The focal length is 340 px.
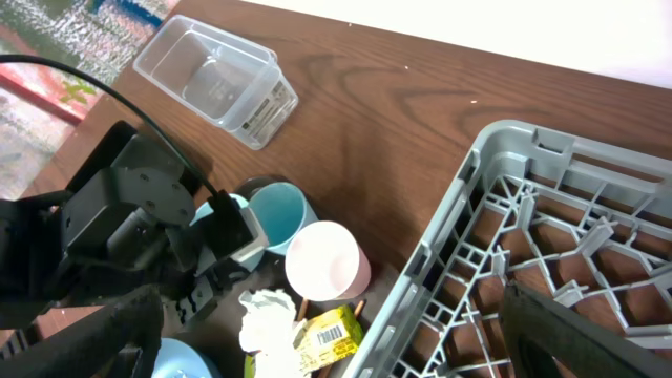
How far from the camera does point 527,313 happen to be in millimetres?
78

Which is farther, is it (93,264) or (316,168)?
(316,168)

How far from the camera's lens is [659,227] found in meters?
0.286

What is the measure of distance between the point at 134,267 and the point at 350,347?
0.208 meters

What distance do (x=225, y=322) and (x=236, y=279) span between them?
0.102 metres

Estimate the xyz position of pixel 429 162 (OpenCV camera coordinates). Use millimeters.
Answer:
(119, -30, 416)

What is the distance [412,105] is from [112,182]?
360 millimetres

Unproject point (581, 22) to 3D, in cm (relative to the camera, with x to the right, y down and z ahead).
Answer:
(25.2, -16.7, 34.2)

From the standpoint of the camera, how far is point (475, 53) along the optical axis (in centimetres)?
45.3

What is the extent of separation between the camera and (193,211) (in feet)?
0.898

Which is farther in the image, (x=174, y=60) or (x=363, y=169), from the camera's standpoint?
(x=174, y=60)

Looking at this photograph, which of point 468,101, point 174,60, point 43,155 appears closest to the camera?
point 468,101

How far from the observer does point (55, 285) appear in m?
0.229

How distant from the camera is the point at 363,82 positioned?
51.0 cm

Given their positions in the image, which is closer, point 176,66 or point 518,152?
point 518,152

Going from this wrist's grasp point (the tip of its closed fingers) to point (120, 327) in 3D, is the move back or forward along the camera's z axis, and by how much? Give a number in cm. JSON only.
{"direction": "back", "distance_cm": 2.2}

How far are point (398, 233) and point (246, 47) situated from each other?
361 millimetres

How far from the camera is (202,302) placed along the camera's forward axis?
316 mm

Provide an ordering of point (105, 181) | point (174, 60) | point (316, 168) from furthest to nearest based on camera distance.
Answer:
point (174, 60) → point (316, 168) → point (105, 181)

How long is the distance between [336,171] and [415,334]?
0.223m

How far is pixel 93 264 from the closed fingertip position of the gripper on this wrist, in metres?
0.226

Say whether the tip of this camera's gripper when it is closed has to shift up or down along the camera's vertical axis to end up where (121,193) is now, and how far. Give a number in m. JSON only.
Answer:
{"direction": "up", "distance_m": 0.030}

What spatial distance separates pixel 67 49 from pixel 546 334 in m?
0.995

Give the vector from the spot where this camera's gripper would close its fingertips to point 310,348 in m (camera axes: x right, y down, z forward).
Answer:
(-0.022, 0.125, 0.243)

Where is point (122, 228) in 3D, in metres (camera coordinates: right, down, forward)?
(-0.146, 0.029, 0.234)

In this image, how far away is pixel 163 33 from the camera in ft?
2.052

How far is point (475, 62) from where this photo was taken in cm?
44.6
